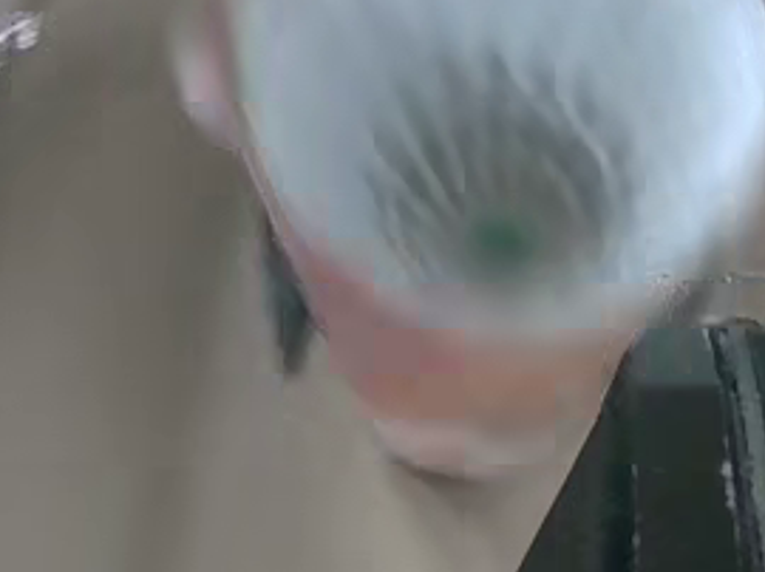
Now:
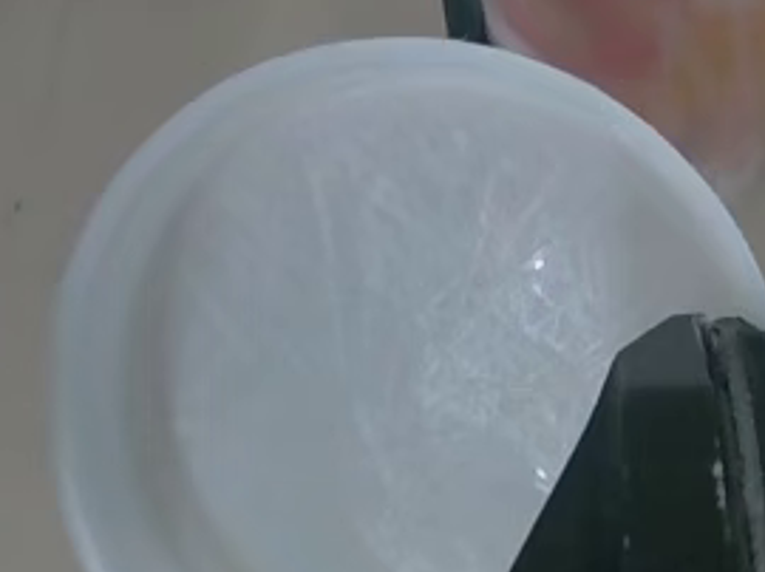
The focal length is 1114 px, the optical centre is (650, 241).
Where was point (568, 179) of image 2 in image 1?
hidden
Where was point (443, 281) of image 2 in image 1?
out of view
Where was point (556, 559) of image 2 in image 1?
on the gripper
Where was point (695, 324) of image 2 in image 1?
on the gripper
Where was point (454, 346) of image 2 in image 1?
out of view
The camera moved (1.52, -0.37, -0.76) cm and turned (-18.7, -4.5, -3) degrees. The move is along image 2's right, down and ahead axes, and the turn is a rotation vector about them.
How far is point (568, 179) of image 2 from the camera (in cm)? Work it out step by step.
In image 1: hidden, so can't triangulate
Estimated depth: about 10.9 cm
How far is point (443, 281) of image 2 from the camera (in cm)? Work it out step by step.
In image 1: out of view, so can't triangulate
Estimated depth: about 11.2 cm
